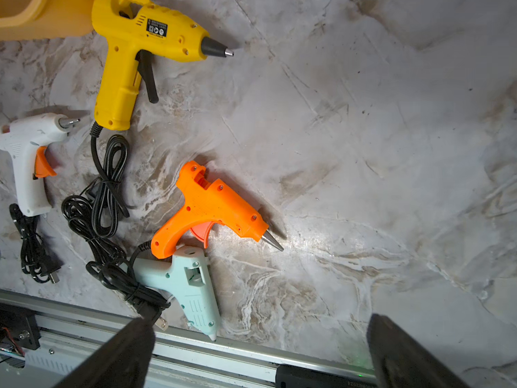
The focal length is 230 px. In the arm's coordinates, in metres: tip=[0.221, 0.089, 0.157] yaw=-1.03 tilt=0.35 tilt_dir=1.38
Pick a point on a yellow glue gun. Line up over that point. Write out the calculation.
Yellow glue gun: pixel (159, 31)
Spot straight below the gripper: (301, 216)
Offset right in the picture: about -0.122 m
Offset up in the picture: about 0.152 m
Picture right, in the arm's axes = (cos(yaw), sin(yaw)) = (cos(-1.03), sin(-1.03)) = (0.515, -0.857)
Picture up, in the arm's axes = (-sin(yaw), cos(yaw)) = (0.857, 0.515)
Move = offset right * picture right + offset up * picture up = -0.122 * (0.515, -0.857) + 0.152 * (0.857, 0.515) = (0.067, 0.183) m
Goal = tip + move = (0.221, 0.089) + (0.067, 0.183) = (0.288, 0.272) m
Length of the move = sqrt(0.067^2 + 0.183^2) = 0.195 m
Lined up to begin with (within 0.02 m)? 0.195 >= 0.02, so no
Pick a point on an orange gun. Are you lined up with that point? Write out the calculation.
Orange gun: pixel (212, 205)
Spot straight below the gripper: (301, 216)
Offset right in the picture: about -0.085 m
Offset up in the picture: about 0.010 m
Picture right, in the arm's axes = (cos(yaw), sin(yaw)) = (cos(-1.03), sin(-1.03)) = (0.515, -0.857)
Picture up, in the arm's axes = (-sin(yaw), cos(yaw)) = (0.857, 0.515)
Move = offset right * picture right + offset up * picture up = -0.085 * (0.515, -0.857) + 0.010 * (0.857, 0.515) = (-0.035, 0.078) m
Goal = tip + move = (0.221, 0.089) + (-0.035, 0.078) = (0.186, 0.167) m
Length of the move = sqrt((-0.035)^2 + 0.078^2) = 0.085 m
Lined up (within 0.02 m)? 0.085 >= 0.02, so no
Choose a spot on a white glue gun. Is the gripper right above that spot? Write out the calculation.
White glue gun: pixel (24, 138)
Spot straight below the gripper: (301, 216)
Offset right in the picture: about -0.318 m
Offset up in the picture: about 0.069 m
Picture right, in the arm's axes = (cos(yaw), sin(yaw)) = (cos(-1.03), sin(-1.03)) = (0.515, -0.857)
Picture up, in the arm's axes = (-sin(yaw), cos(yaw)) = (0.857, 0.515)
Move = offset right * picture right + offset up * picture up = -0.318 * (0.515, -0.857) + 0.069 * (0.857, 0.515) = (-0.105, 0.308) m
Goal = tip + move = (0.221, 0.089) + (-0.105, 0.308) = (0.116, 0.397) m
Length of the move = sqrt((-0.105)^2 + 0.308^2) = 0.325 m
Lined up (within 0.02 m)? 0.325 >= 0.02, so no
